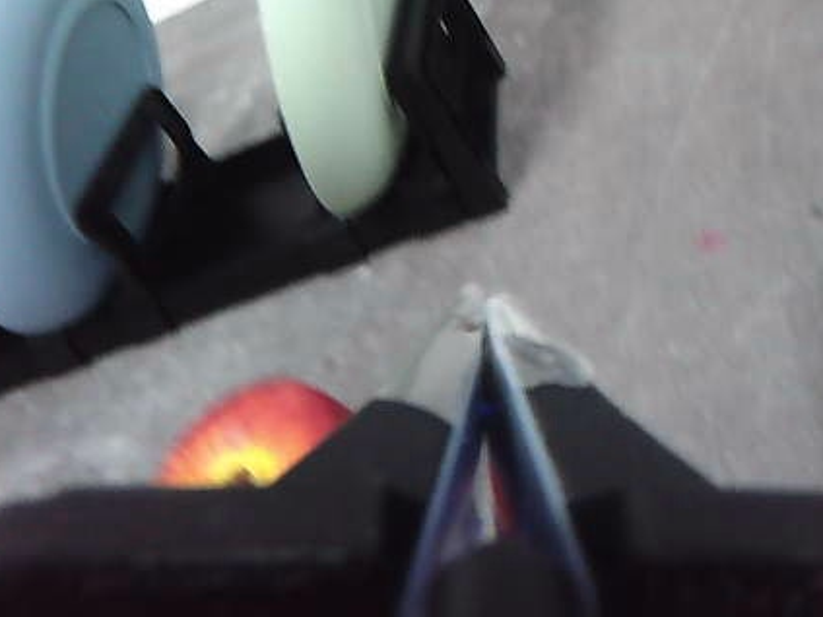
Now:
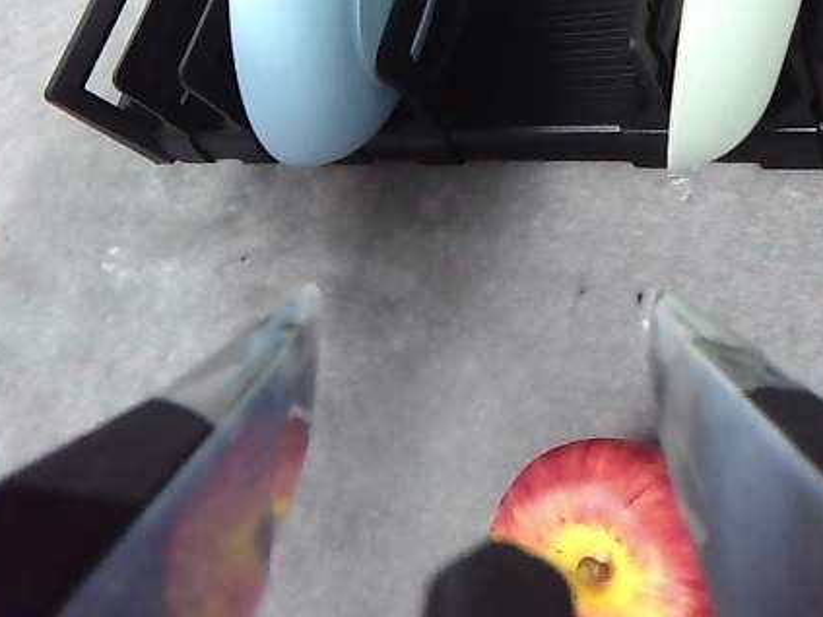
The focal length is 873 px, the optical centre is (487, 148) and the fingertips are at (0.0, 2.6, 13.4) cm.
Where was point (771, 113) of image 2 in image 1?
[406, 173]
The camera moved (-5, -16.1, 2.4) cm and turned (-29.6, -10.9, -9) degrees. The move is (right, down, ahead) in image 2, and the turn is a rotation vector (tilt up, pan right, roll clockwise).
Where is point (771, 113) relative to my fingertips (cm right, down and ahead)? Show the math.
Same point in image 1: (406, 173)
Lens distortion: small
With the camera's turn undone = (406, 173) rotated by (29.6, 10.9, 9) degrees = (613, -316)
Shift in y = -316 - 113 = -429 px
Pixels from centre = -316 - 148 = -464 px
Depth = (focal length × move down - pixels from centre × move ahead) / shift = (873 × (-16.1) - (-464) × 2.4) / (-429) = (-14055.3 - (-1113.6)) / (-429) = -12941.7 / (-429) = 30.2 cm
Right of the camera = (x - centre x) × depth / focal length = (771 - 487) × 30.2 / 873 = 9.8 cm
Down from the camera = (y - centre y) × depth / focal length = (113 - 148) × 30.2 / 873 = -1.2 cm
Offset = (right, down, depth) - fingertips = (9.8, -1.2, 30.2) - (0.0, 2.6, 13.4) = (9.8, -3.8, 16.8) cm
Between the fingers? no
